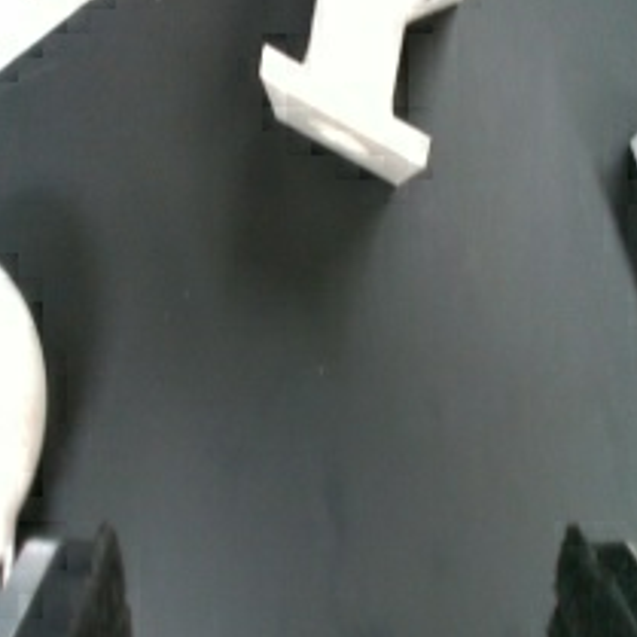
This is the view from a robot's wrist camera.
The surface at 553,59 is at a depth of 8.6 inches.
From the viewpoint of this photo, the surface at 406,248 is 8.1 inches away.
The surface at 501,108 is at a depth of 8.4 inches.
The distance between the lens and the surface at 452,373 is 8.0 inches.
Measured in 3D, the distance from the surface at 452,373 to the surface at 388,525 is 1.8 inches.
Relative to the camera, the surface at 178,38 sits at a depth of 8.1 inches.
From the viewpoint of this photo, the surface at 300,123 is 7.5 inches away.
